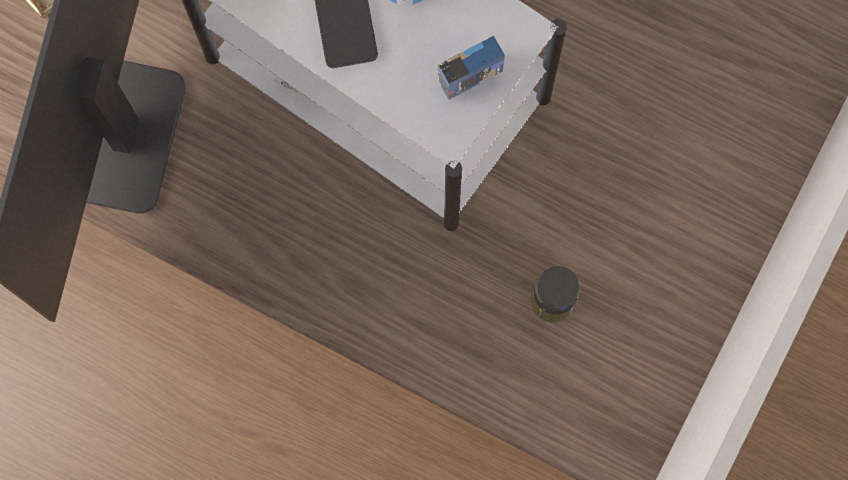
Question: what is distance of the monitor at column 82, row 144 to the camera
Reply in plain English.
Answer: Looks like 2.32 m.

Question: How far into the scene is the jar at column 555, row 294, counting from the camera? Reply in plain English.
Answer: Depth: 2.33 m.

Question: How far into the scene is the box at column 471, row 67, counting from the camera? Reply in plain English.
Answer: 2.13 m.

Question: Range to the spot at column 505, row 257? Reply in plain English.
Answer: That's 2.47 m.

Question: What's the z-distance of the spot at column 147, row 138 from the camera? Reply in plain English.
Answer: That's 2.50 m.

